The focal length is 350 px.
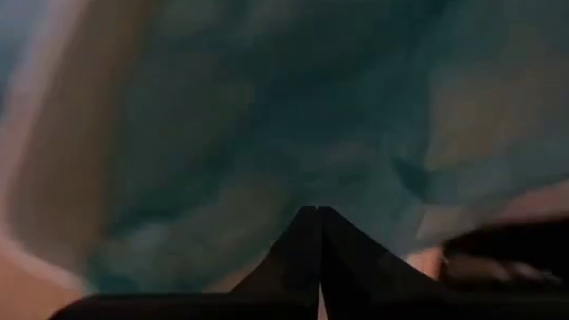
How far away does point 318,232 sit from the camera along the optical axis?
85 mm

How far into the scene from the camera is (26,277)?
1.170ft

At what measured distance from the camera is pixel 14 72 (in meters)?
0.286

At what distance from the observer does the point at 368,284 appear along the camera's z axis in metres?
0.061

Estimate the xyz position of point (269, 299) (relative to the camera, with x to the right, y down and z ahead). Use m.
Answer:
(-0.002, 0.014, 0.035)

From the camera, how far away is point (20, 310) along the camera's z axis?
1.149 feet

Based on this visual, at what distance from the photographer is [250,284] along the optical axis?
61 millimetres

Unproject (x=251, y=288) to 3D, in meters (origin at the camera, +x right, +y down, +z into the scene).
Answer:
(-0.006, 0.022, 0.059)

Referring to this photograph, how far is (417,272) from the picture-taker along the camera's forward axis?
0.065 meters

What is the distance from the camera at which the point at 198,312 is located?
0.035m

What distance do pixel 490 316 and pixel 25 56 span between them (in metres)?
0.343

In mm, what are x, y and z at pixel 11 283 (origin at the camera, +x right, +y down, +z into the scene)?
(-279, 126, 352)

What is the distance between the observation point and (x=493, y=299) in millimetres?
35

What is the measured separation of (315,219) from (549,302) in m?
0.063

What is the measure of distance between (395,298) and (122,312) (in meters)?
0.040
